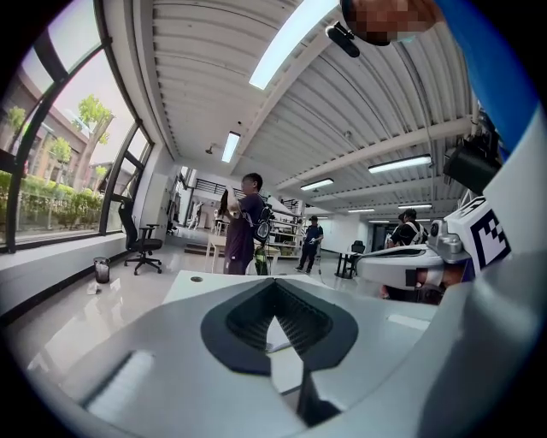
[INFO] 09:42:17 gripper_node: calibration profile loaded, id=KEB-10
[request] Report the depth value at the point at 157,201. Use meters. Just the number.
[reply] 2.36
[request] the point at 172,118 vs the point at 344,286, which is further away
[reply] point at 344,286
[request] is the standing person at 245,224 behind the point at 233,108 depth-wise
Write 1 for yes and 0 for no.
[reply] 0
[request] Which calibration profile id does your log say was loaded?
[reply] The loaded calibration profile id is KEB-10.
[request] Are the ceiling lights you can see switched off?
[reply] No, they're lit.
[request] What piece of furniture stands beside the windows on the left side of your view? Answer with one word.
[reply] Chair
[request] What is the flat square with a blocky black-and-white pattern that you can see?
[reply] A fiducial marker
[request] Can you tell how far the point at 191,158 is from the camera? Use meters. Just the number.
[reply] 3.60
